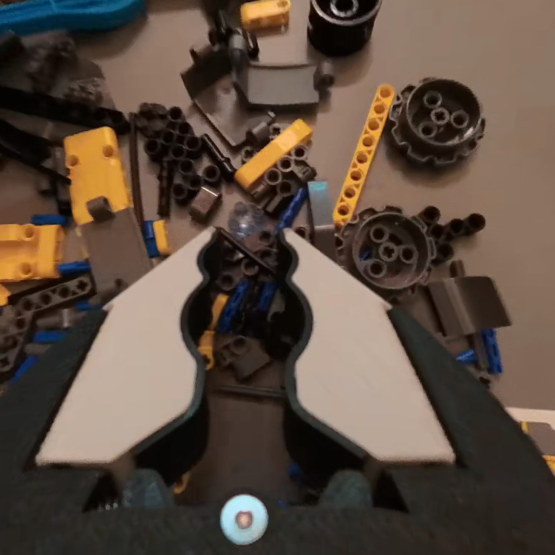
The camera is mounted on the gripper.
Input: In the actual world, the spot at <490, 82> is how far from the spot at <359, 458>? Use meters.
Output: 0.184 m
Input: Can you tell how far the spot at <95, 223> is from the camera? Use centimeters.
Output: 15.9 cm
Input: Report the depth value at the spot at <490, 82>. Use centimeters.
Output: 18.2 cm
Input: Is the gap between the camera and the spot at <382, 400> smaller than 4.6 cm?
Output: no
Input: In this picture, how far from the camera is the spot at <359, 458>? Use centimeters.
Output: 6.6 cm
